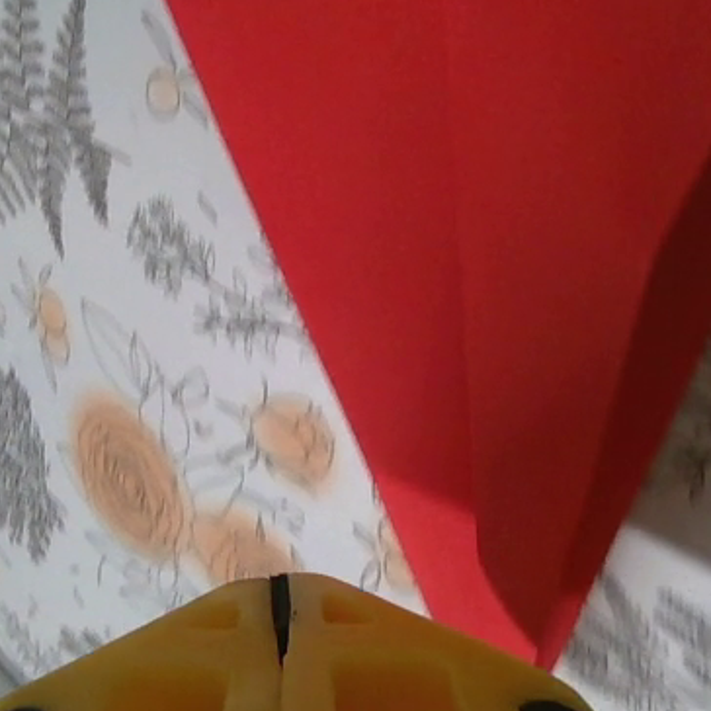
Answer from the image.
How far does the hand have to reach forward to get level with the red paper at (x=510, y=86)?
2.3cm
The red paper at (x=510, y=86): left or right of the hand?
right
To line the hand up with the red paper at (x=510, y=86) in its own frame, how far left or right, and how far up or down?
right 2.7cm, up 5.9cm
